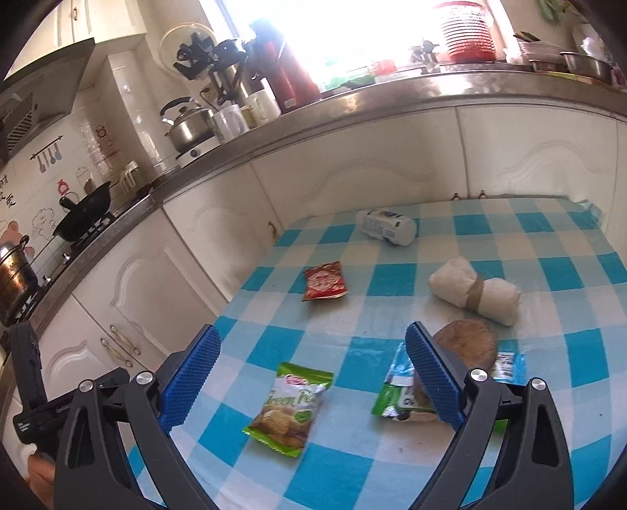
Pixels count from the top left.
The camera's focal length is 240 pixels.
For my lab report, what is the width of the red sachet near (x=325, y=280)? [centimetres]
4.6 cm
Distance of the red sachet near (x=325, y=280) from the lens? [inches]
The depth is 11.7 in.
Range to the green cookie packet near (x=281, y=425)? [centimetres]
Around 16.0 cm.
